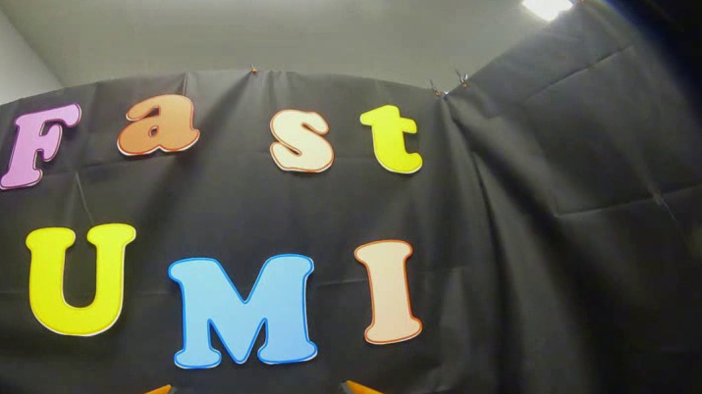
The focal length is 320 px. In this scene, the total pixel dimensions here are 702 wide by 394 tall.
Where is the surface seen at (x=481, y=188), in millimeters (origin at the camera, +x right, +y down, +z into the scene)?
(443, -51, 994)

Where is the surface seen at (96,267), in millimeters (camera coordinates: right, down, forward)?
(-573, 161, 522)

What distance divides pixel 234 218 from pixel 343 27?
1769mm

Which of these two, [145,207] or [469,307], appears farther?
[469,307]

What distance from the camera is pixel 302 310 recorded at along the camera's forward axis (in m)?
0.691

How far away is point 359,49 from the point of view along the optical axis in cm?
199.9

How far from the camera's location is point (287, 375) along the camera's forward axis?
1.990 feet

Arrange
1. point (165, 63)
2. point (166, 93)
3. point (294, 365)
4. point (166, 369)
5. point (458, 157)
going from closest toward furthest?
1. point (166, 369)
2. point (294, 365)
3. point (166, 93)
4. point (458, 157)
5. point (165, 63)

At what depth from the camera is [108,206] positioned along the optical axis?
592 millimetres

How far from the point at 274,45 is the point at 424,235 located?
1748 millimetres

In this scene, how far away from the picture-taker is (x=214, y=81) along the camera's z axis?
86.9cm

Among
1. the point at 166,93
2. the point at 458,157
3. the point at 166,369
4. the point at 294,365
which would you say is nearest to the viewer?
the point at 166,369

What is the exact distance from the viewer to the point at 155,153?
2.280 ft

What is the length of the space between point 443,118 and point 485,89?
223 mm

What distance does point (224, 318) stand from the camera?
0.611 m

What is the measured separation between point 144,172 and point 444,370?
102.1 cm

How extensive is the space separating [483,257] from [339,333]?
510 millimetres

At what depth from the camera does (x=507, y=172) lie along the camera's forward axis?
91.2 centimetres

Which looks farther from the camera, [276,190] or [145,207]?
[276,190]

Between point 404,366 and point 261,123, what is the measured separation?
2.824ft

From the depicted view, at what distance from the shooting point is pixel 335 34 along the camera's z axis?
6.131ft

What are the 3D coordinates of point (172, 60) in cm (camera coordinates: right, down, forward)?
(-111.3, -117.7, 176.0)

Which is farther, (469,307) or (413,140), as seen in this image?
(413,140)
